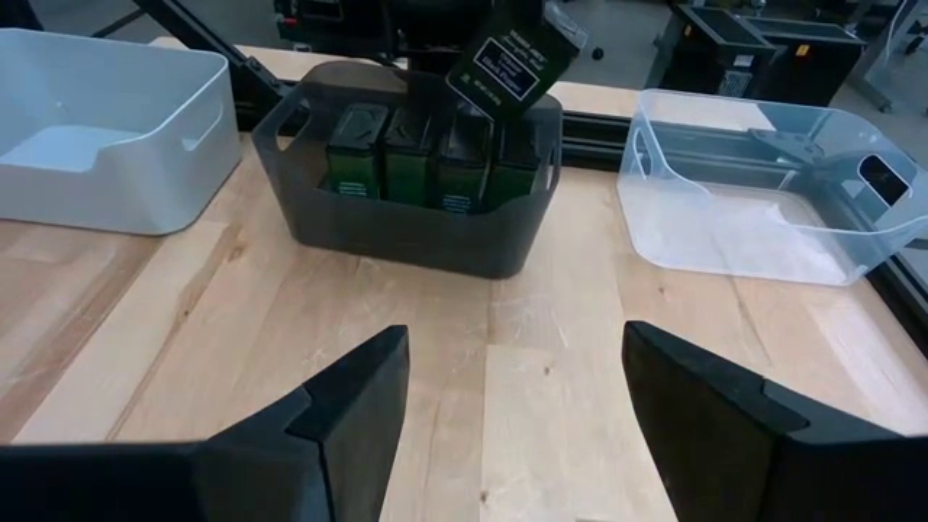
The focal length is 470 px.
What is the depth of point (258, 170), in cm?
39.9
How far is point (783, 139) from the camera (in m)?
0.429
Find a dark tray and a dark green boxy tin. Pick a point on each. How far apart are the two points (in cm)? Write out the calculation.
Dark tray: at (479, 245), depth: about 30.9 cm
Dark green boxy tin: at (353, 147), depth: about 28.2 cm
Offset across the image: about 9.6 cm
Depth offset = 30.9 - 28.2 = 2.7 cm
Total distance = sqrt(offset across the image^2 + depth offset^2) = sqrt(9.6^2 + 2.7^2) = 10.0 cm
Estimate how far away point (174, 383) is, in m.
0.258
